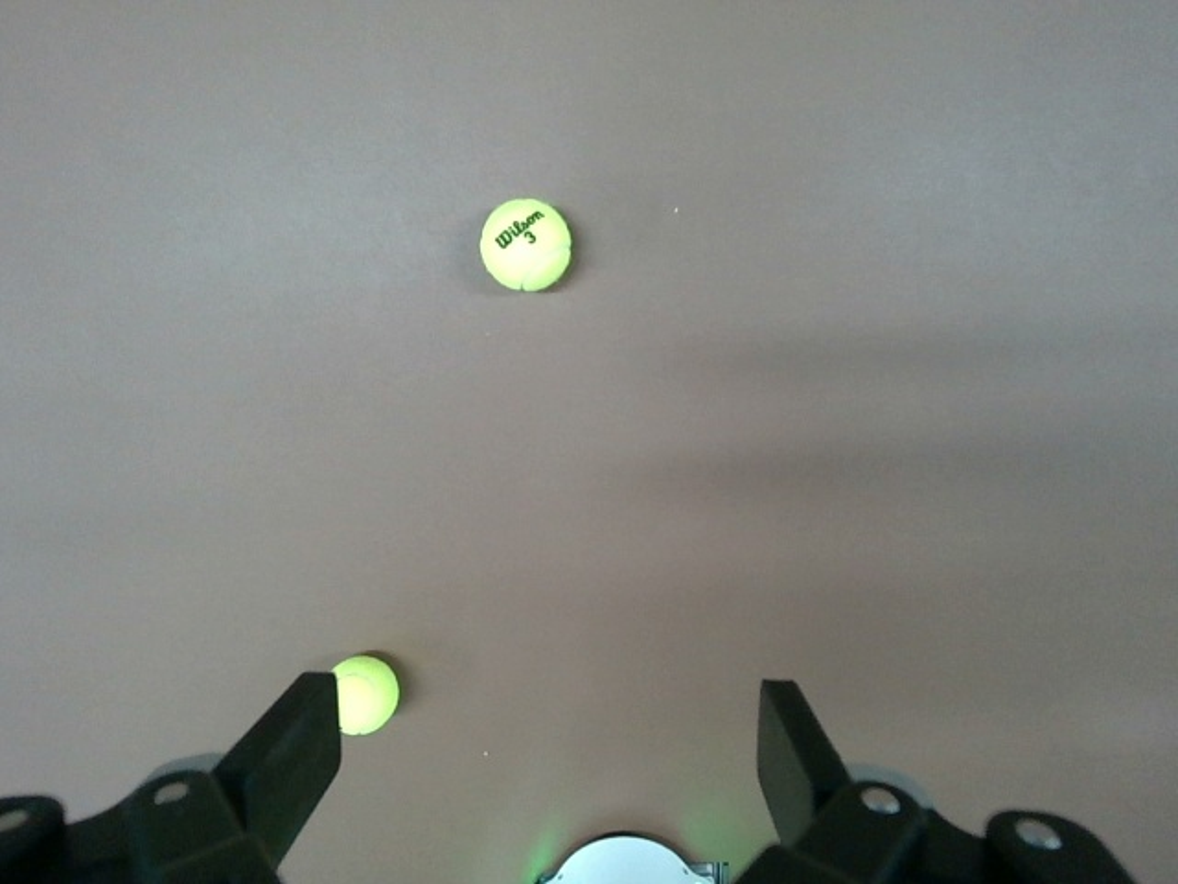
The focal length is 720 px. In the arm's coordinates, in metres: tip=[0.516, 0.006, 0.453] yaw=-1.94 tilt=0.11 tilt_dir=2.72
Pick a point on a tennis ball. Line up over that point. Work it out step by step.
Tennis ball: at (525, 244)
Spot straight below the gripper: (585, 417)
Offset right in the picture ≈ -0.040 m
Offset up in the picture ≈ 0.139 m
Picture right, in the arm's axes = (cos(yaw), sin(yaw)) = (cos(-1.94), sin(-1.94)) = (-0.361, -0.933)
Picture up, in the arm's axes = (-sin(yaw), cos(yaw)) = (0.933, -0.361)
Move = offset right · picture right + offset up · picture up = -0.040 · (-0.361, -0.933) + 0.139 · (0.933, -0.361) = (0.144, -0.013) m
Goal = tip + move = (0.516, 0.006) + (0.144, -0.013) = (0.660, -0.007) m
Length of the move = √(0.144² + (-0.013)²) = 0.145 m
Lined up before the move (within 0.02 m)? 0.145 ≥ 0.02, so no
